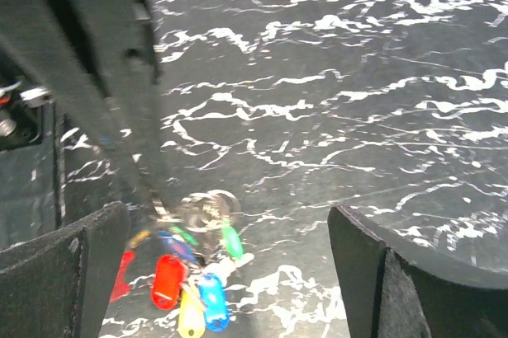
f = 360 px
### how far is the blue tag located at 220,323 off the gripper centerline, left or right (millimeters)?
14 mm to the left

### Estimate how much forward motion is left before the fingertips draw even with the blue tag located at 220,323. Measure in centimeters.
1.0 cm

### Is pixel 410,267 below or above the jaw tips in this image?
below

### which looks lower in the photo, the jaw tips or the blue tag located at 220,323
the blue tag located at 220,323

